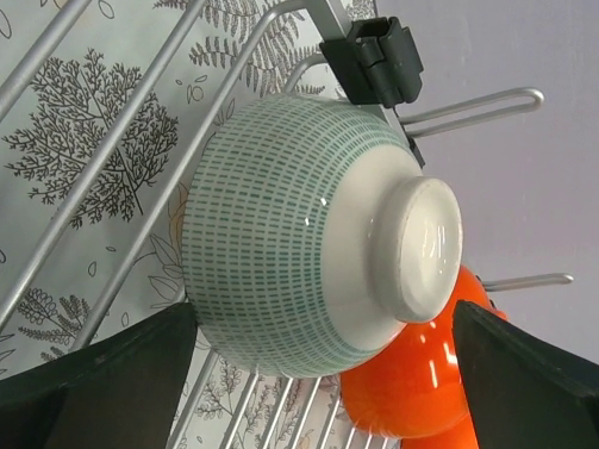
i need the depth for the surface at (x=120, y=361)
Measure in inches. -> 3.8 in
Quick check: how far is the surface at (x=492, y=220) from the surface at (x=261, y=123) (inches)? -> 11.1 in
Is distance camera to the surface at (x=441, y=369) smaller than 5 in? -> nope
Depth to the surface at (x=492, y=220), please. Measure in inches. -> 14.6 in
